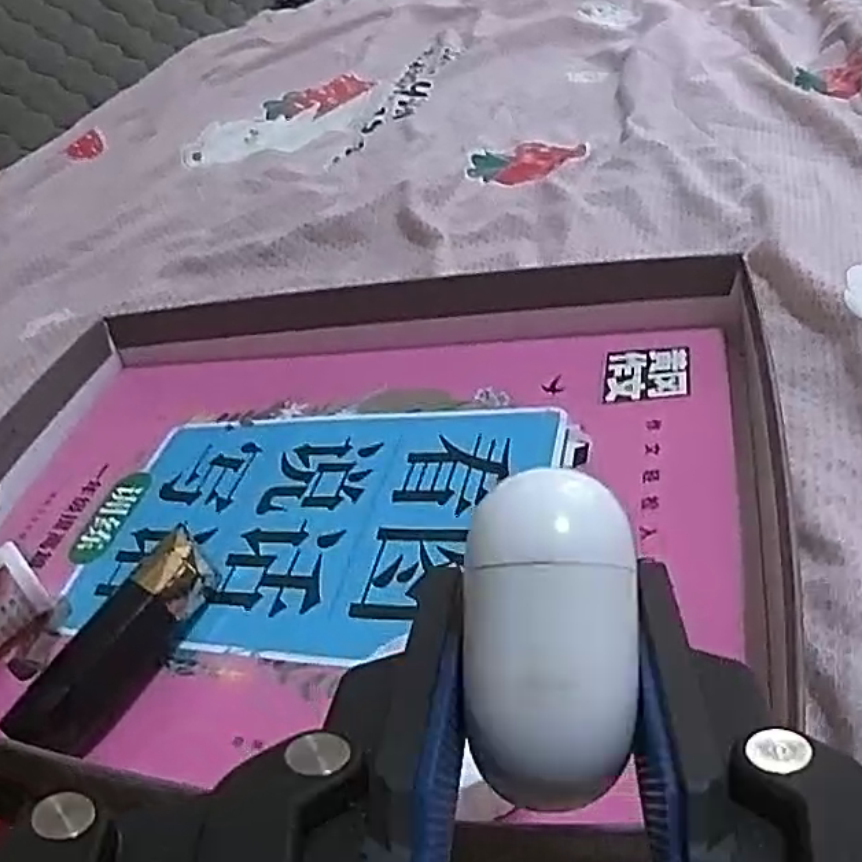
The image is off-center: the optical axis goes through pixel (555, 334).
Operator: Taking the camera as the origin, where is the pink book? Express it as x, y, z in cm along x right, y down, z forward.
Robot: (4.5, 2.6, 27.0)
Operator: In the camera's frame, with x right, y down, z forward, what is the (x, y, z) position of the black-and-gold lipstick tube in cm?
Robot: (-12.8, 7.6, 21.1)
